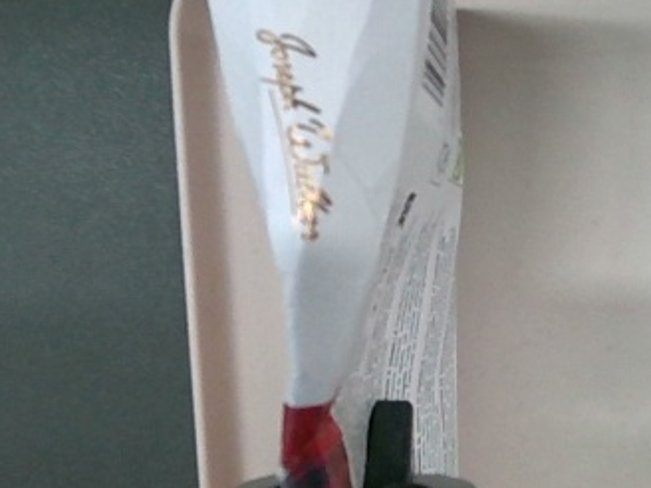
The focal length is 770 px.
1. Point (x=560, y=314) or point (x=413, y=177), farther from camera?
point (x=560, y=314)
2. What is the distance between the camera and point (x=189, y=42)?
238 millimetres
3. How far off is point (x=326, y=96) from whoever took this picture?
104 millimetres
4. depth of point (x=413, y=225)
133 millimetres
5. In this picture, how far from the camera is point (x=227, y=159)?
241 millimetres
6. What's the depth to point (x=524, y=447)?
224 millimetres
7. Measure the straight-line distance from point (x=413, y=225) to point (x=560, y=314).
104 millimetres
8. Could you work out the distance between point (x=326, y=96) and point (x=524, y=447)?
155 millimetres
